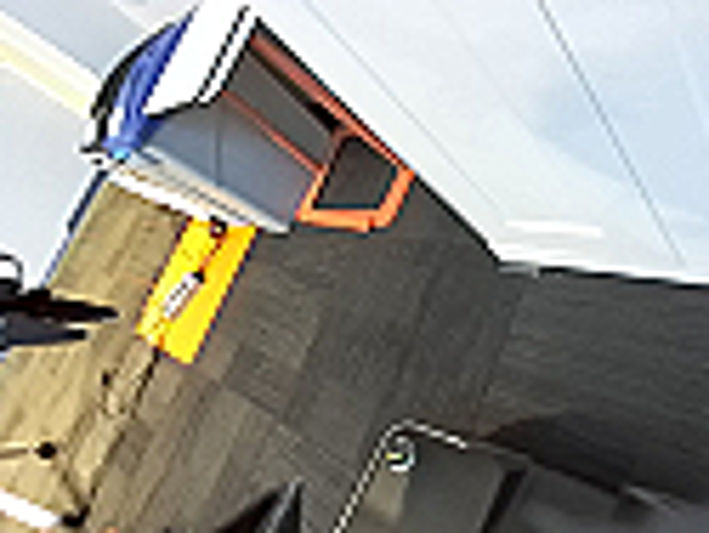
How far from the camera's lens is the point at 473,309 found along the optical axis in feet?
3.92

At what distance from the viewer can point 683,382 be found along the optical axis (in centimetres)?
84.2

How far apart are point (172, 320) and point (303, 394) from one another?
3.111 ft

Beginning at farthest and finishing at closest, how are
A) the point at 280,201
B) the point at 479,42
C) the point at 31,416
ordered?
the point at 31,416 → the point at 280,201 → the point at 479,42

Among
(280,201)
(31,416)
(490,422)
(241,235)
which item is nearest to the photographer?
(490,422)

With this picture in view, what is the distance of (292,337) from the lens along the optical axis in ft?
5.22

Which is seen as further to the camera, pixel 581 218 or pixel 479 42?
pixel 581 218

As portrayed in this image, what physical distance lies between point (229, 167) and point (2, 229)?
96.3 cm

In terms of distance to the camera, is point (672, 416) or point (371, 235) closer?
point (672, 416)

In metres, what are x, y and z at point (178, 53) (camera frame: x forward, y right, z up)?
(1.450, -0.507, 0.615)

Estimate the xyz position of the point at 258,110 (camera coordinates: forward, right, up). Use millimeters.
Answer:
(1631, -313, 510)

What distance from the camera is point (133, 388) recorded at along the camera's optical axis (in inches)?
83.72

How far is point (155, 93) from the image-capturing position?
1425mm

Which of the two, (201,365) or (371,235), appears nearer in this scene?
(371,235)

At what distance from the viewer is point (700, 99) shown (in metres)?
0.51

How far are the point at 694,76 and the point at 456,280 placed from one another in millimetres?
809

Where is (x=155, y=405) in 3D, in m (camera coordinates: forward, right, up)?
(1.945, -0.771, -0.542)

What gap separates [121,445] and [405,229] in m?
1.45

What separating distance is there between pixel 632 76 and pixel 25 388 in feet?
11.35

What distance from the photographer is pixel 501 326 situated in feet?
3.68

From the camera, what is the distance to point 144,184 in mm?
1906

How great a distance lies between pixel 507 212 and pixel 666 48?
1.664 ft

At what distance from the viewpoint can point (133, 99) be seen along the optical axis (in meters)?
1.50
